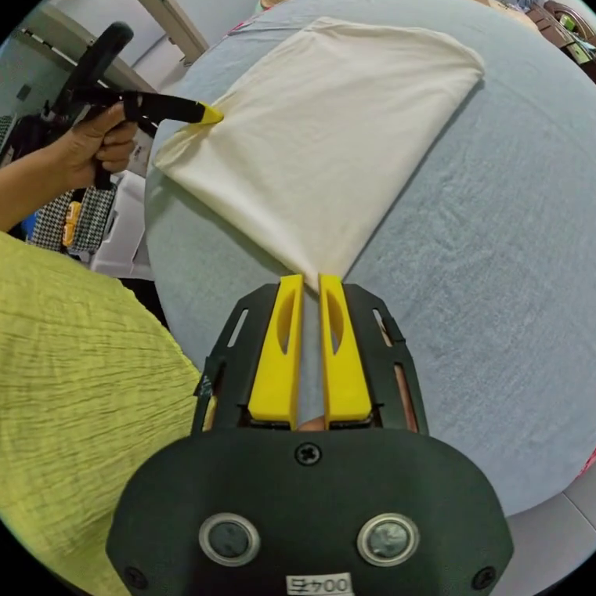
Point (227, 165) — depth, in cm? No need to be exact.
29 centimetres from the camera.

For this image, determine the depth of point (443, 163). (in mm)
Maybe 231 millimetres.

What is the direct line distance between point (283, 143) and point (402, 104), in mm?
Roughly 196 millimetres.

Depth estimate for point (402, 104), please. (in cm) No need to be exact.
About 23 centimetres from the camera.

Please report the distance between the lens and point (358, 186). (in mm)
247 millimetres, roughly.

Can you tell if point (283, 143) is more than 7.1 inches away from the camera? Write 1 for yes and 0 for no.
1

